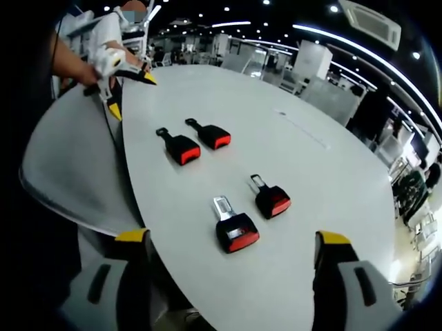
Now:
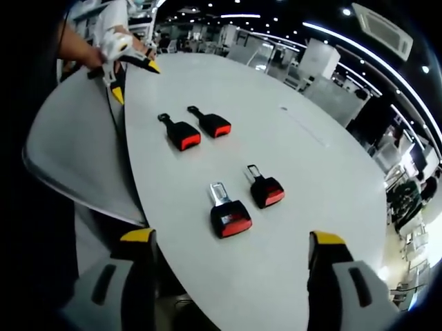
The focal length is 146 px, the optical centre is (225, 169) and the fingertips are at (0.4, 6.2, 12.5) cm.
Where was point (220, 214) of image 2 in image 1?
[226, 229]
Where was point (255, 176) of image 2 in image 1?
[259, 186]
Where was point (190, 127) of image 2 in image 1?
[189, 141]
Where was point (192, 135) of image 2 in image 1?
[191, 148]
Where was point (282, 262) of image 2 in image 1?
[292, 271]
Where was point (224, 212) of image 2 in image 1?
[230, 226]
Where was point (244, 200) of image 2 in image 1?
[250, 212]
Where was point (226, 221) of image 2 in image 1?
[234, 235]
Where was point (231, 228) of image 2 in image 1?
[238, 242]
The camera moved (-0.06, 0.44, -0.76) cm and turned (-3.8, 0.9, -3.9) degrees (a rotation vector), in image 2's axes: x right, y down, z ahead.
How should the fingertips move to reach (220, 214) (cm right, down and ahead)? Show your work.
Match in image 1: (226, 229)
Lens distortion: small
With the camera's turn undone = (226, 229) rotated by (3.8, -0.9, 3.9) degrees = (220, 218)
Disparity in y = 218 - 214 = 4 px, too small to triangulate
Depth by eye ≈ 19.8 cm
Right of the camera ≈ -0.7 cm
Down from the camera ≈ 6.4 cm
From the fingertips = (right, down, depth) - fingertips = (-0.7, 6.4, 19.8) - (0.4, 6.2, 12.5) = (-1.1, 0.2, 7.3) cm
Between the fingers? no
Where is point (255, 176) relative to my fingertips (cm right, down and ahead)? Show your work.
Match in image 1: (259, 186)
Lens distortion: small
With the camera's turn undone = (259, 186) rotated by (3.8, -0.9, 3.9) degrees = (256, 178)
Disparity in y = 178 - 176 = 2 px, too small to triangulate
Depth by eye ≈ 27.9 cm
Right of the camera = (x - centre x) × depth / focal length = (255 - 225) × 27.9 / 146 = 5.7 cm
Down from the camera = (y - centre y) × depth / focal length = (176 - 169) × 27.9 / 146 = 1.3 cm
From the fingertips = (right, down, depth) - fingertips = (5.7, 1.3, 27.9) - (0.4, 6.2, 12.5) = (5.3, -4.9, 15.4) cm
Between the fingers? no
